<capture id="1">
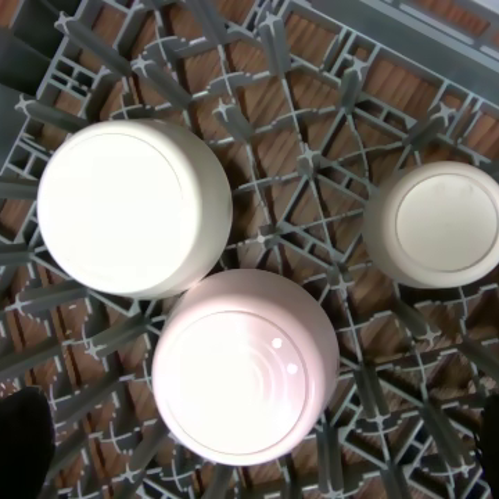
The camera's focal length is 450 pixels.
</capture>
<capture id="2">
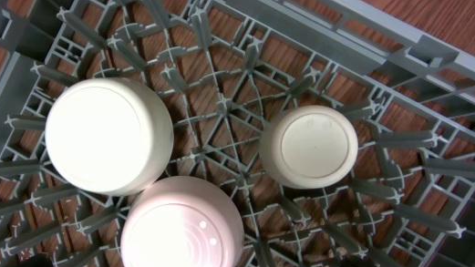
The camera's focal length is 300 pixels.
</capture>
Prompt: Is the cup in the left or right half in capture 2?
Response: Right

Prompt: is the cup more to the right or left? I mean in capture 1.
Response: Left

